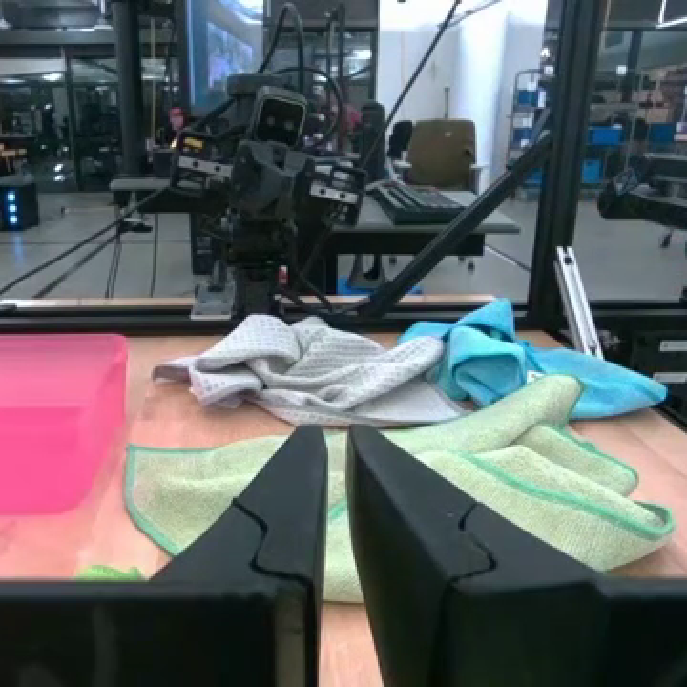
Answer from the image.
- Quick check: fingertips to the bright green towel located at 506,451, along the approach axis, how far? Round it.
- 25 cm
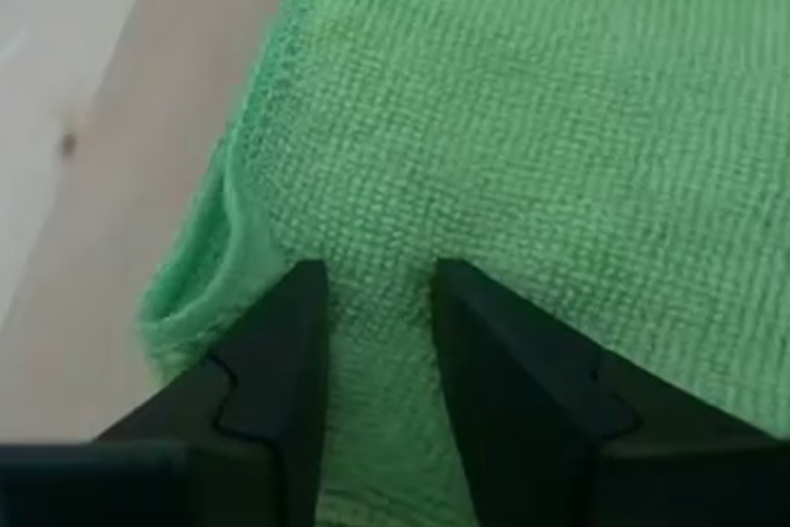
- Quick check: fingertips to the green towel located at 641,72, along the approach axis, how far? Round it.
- 2 cm
